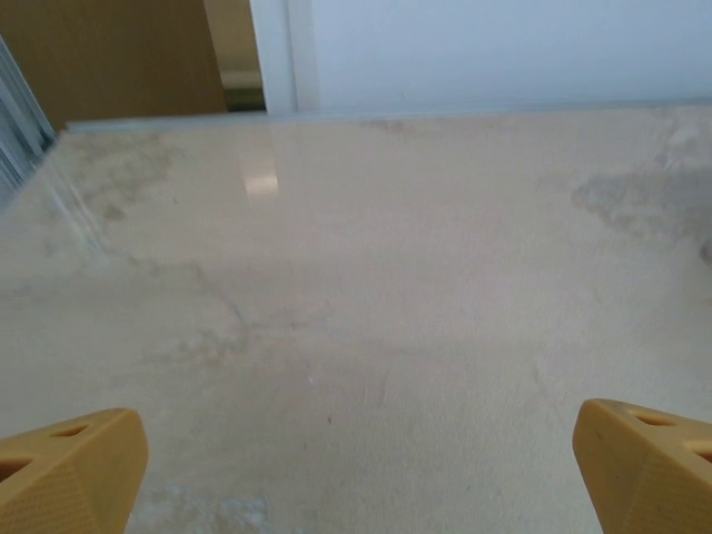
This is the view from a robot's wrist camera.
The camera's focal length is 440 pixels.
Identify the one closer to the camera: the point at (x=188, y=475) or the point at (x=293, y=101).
the point at (x=188, y=475)
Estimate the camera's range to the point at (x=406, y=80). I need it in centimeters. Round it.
51 centimetres
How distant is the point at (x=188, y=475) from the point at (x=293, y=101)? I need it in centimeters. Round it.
44 centimetres
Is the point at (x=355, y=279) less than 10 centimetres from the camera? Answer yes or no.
no
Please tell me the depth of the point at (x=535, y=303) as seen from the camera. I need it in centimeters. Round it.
27 centimetres
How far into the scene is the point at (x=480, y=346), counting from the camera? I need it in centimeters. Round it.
25 centimetres
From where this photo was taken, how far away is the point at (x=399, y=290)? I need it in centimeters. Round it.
27 centimetres
